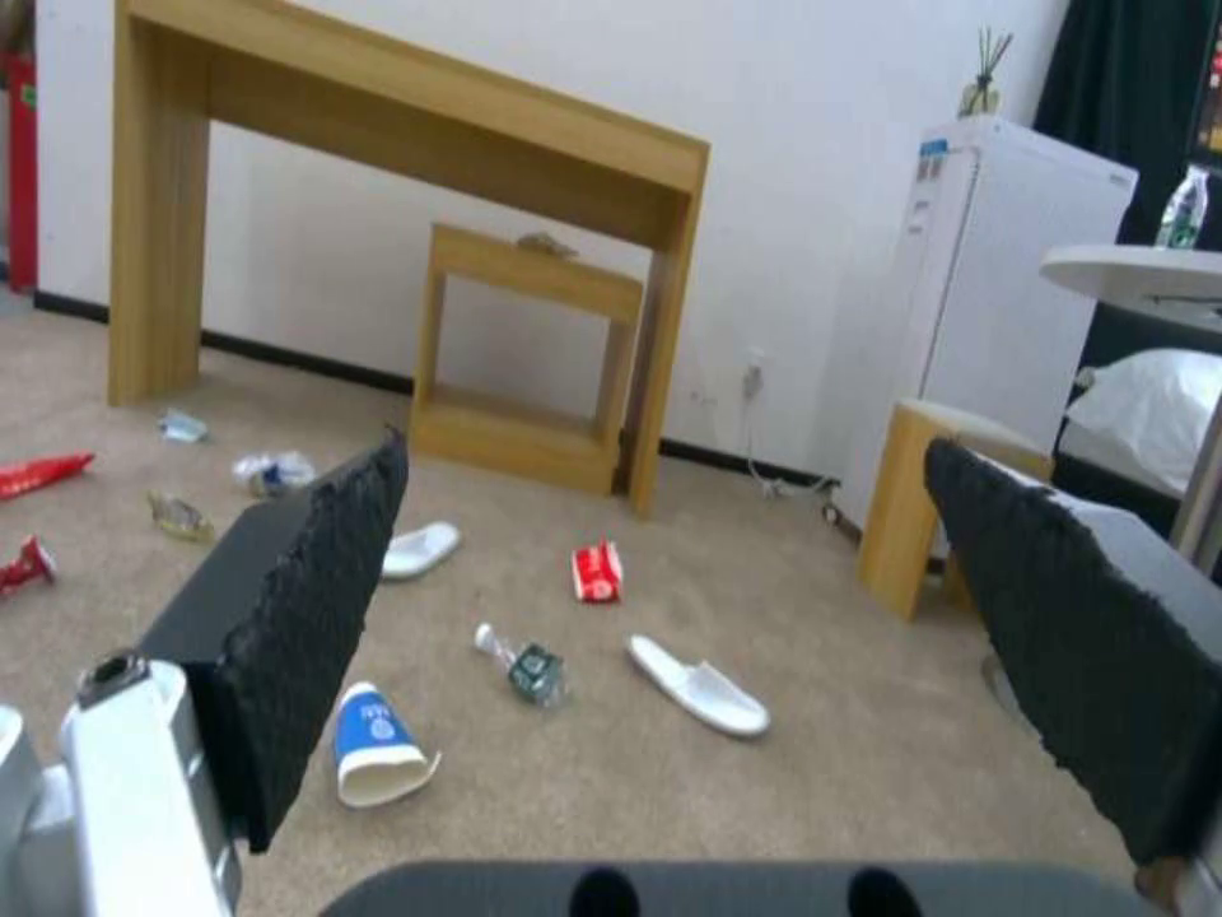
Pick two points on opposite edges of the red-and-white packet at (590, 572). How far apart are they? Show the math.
Real size ≈ 10.5 cm
Edges: (571, 574), (621, 570)
Size in pixels = sqrt((621 - 571)^2 + (574 - 570)^2) = 50 px
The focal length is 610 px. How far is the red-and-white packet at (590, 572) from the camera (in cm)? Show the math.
Distance = focal length * real size / size in pixels = 610 * 10.5 / 50 = 128.1 cm
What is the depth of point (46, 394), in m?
1.46
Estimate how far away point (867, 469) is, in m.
2.02
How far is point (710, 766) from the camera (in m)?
0.93
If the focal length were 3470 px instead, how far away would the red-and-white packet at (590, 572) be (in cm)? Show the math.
Distance = focal length * real size / size in pixels = 3470 * 10.5 / 50 = 728.7 cm
